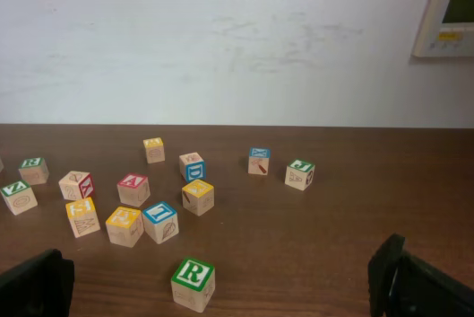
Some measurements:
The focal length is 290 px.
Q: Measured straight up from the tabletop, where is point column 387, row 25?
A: 19.5 cm
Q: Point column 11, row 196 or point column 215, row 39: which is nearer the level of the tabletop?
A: Point column 11, row 196
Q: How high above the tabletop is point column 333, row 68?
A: 12.0 cm
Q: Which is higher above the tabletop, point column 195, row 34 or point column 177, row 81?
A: Point column 195, row 34
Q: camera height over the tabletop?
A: 24.7 cm
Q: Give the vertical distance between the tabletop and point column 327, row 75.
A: 10.7 cm
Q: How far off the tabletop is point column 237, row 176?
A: 0.0 cm
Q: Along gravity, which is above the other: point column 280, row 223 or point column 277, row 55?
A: Point column 277, row 55
